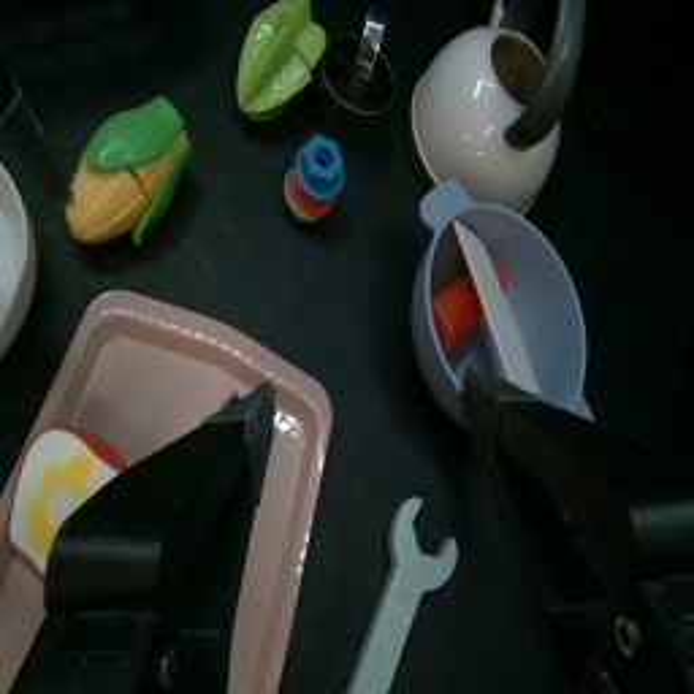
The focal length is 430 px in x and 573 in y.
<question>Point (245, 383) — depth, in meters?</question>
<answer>0.309 metres.</answer>
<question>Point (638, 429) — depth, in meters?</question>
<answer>0.401 metres.</answer>
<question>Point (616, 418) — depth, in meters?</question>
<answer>0.397 metres.</answer>
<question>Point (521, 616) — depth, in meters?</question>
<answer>0.320 metres.</answer>
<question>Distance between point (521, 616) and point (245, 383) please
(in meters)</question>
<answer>0.246 metres.</answer>
